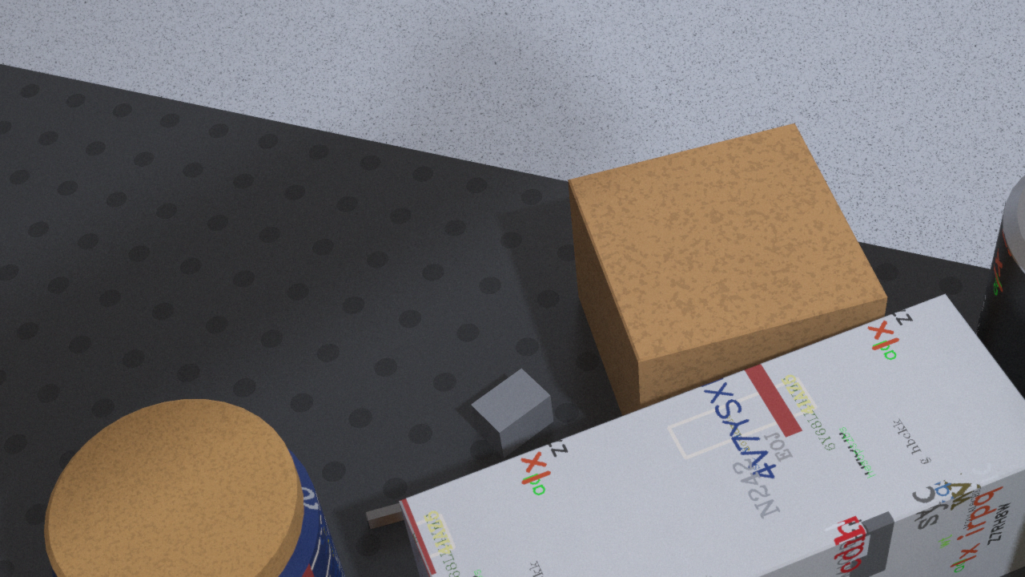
- the block at 512,413-point 103,486 closer to camera: point 103,486
- estimated depth of the box at 714,264 (centimetres): 57.5
- point 560,544 camera distance (centimetres): 50.6
- point 783,46 depth value (centimetres): 175.6
